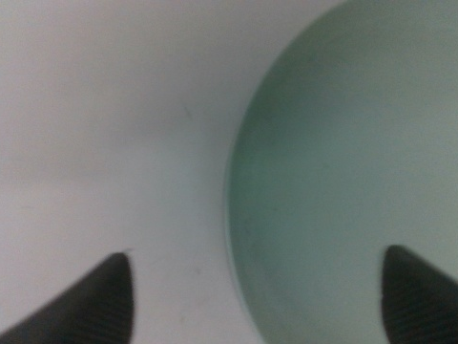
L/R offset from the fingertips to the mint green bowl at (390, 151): Right 0.065 metres
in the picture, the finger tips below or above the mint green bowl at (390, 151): Below
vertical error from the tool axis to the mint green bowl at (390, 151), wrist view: Up 0.009 metres
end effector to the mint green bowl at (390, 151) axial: 0.090 metres
